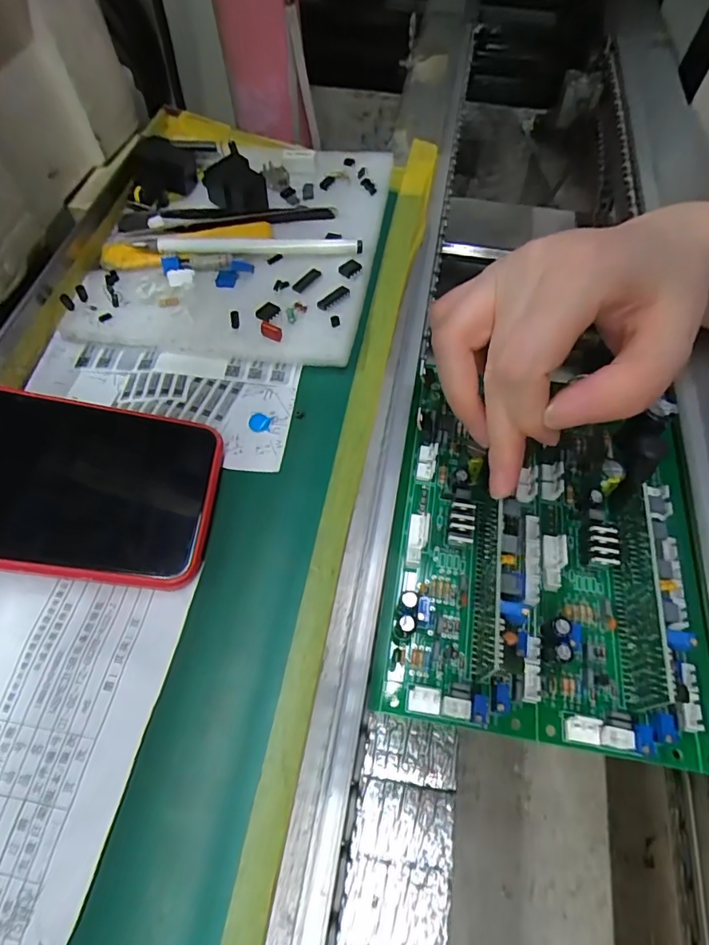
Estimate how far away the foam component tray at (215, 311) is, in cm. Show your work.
Endpoints: (66, 296), (365, 296)
Actual size ≈ 17.6 cm
Apparent size = 365 − 66 = 299 px
Focal length ≈ 510 px
Depth = focal length × actual size ÷ apparent size = 510 × 17.6 ÷ 299 = 30.0 cm
